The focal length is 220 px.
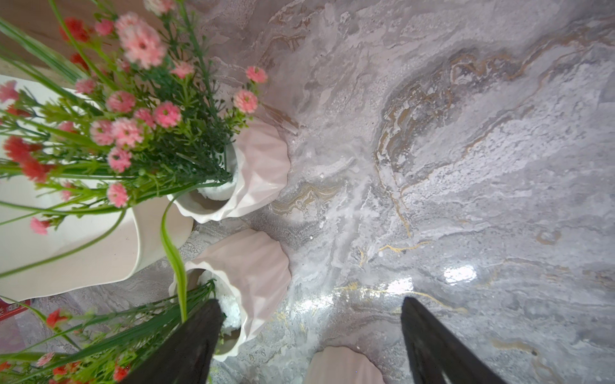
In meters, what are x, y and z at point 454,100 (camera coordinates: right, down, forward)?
(0.119, -0.067, 0.175)

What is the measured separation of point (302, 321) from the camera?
0.249m

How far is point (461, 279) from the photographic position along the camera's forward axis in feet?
0.620

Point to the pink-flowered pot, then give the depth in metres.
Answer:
(260, 173), 0.175 metres

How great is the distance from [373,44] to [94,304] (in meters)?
0.574

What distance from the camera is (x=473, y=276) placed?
18.6 cm

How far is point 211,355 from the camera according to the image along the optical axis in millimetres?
89

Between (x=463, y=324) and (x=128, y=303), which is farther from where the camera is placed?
(x=128, y=303)

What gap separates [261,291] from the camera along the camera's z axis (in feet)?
0.629

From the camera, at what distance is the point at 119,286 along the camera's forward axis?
356 mm

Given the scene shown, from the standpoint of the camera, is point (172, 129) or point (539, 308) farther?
point (539, 308)

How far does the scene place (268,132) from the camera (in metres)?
0.201

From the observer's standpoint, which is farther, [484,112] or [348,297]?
[348,297]

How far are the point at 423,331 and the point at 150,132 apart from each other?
0.441ft

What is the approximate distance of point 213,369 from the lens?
30.6cm

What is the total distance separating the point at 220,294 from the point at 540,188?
275 millimetres

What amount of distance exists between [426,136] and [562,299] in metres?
0.157

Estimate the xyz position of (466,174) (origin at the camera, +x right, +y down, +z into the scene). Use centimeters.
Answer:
(13.1, -1.1, 17.9)
